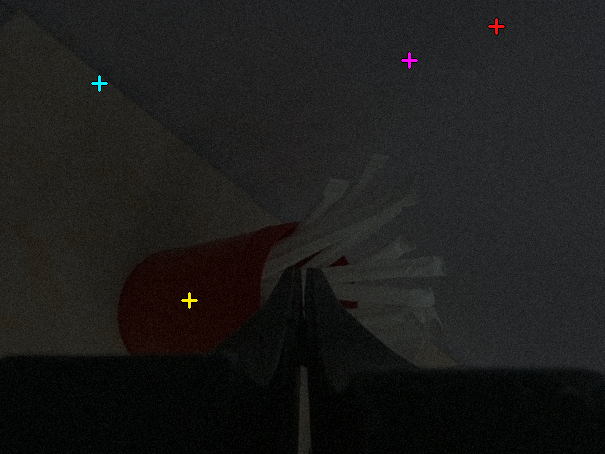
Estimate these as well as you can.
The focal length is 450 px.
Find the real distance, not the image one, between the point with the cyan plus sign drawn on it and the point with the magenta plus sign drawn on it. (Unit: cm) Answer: 24.8 cm
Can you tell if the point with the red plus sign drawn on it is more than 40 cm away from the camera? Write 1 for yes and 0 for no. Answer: 0
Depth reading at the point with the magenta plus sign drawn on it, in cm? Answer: 30.4 cm
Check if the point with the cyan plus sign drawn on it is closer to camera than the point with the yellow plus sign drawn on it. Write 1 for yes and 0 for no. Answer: 0
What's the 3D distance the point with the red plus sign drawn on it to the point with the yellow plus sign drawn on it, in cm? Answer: 26.1 cm
